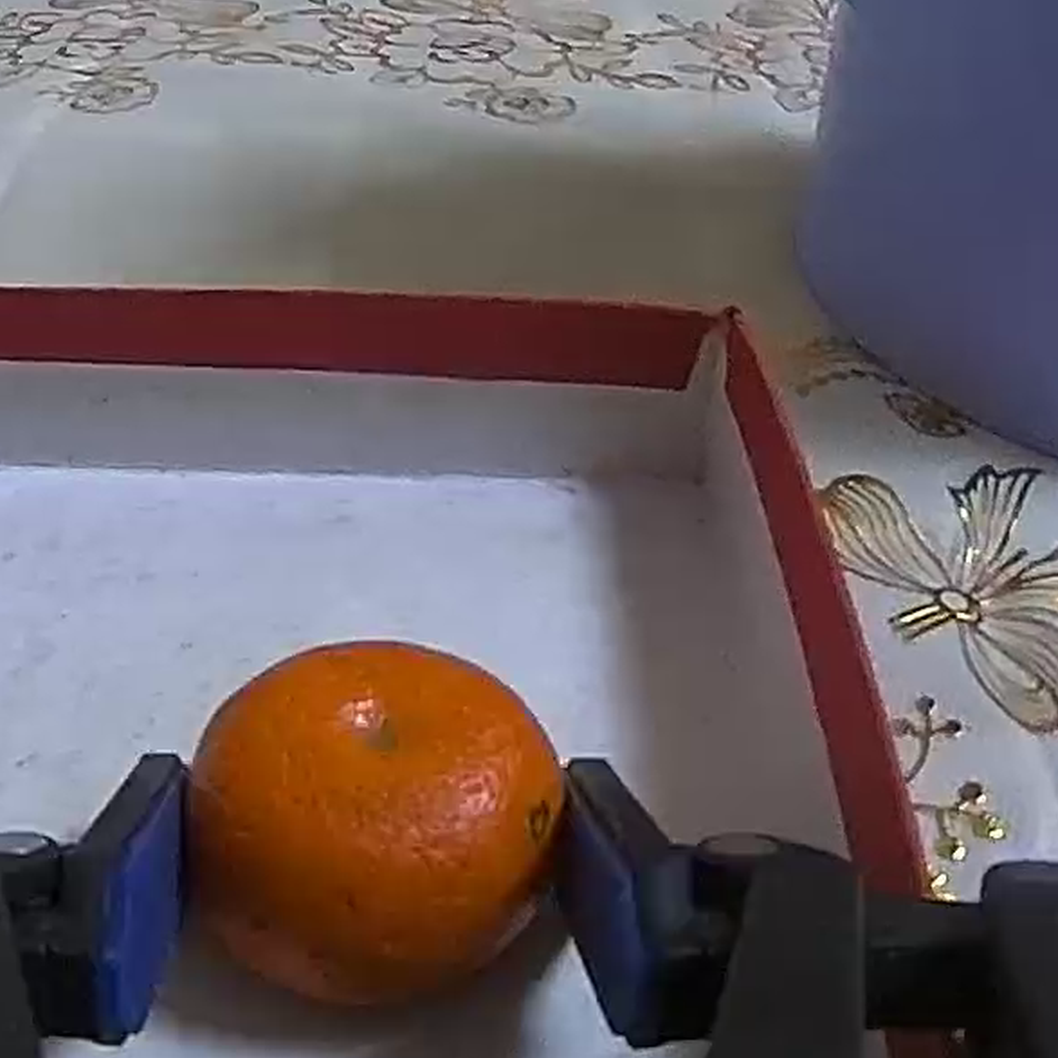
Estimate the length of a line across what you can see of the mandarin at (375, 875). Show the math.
Actual span ≈ 3.9 cm
Edges: (375, 640), (375, 1008)
Span in the image = 1008 - 640 = 368 px
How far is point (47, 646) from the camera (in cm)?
20.2
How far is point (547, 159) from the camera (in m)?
0.347
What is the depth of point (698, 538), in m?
0.216
